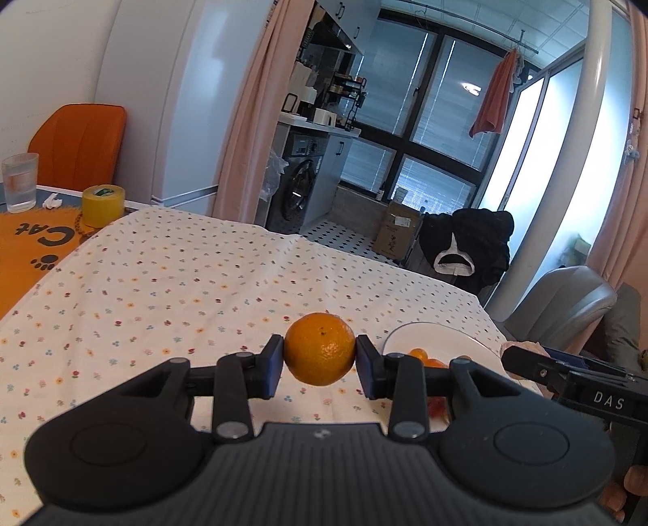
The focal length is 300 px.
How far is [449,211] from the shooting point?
8.728ft

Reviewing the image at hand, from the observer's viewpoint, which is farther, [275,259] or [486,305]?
[486,305]

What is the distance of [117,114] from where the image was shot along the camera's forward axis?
75.1 centimetres

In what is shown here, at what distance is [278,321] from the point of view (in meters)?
0.35

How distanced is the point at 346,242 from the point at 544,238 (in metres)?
1.72

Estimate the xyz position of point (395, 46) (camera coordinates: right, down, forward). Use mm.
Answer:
(715, -2160, 2246)

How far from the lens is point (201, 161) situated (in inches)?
39.51

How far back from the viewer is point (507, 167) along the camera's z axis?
1.85 metres

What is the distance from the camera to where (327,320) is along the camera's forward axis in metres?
0.15

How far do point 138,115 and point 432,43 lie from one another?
2659 millimetres

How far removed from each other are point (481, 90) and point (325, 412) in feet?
9.63

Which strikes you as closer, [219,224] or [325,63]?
[219,224]

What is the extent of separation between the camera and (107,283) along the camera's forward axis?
0.28 meters

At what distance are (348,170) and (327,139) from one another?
848mm

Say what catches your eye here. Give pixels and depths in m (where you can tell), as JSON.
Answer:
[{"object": "flowered tablecloth", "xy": [203, 275], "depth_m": 0.374}, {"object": "clear glass plate", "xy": [429, 332]}, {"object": "yellow tape roll", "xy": [101, 200], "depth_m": 0.375}, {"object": "water glass", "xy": [20, 182]}, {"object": "orange cat mat", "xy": [28, 247]}]

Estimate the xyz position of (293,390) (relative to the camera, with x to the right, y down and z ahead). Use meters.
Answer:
(-0.027, 0.113, 0.268)

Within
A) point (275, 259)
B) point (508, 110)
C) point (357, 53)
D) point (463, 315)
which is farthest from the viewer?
point (357, 53)

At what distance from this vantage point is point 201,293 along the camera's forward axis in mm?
346
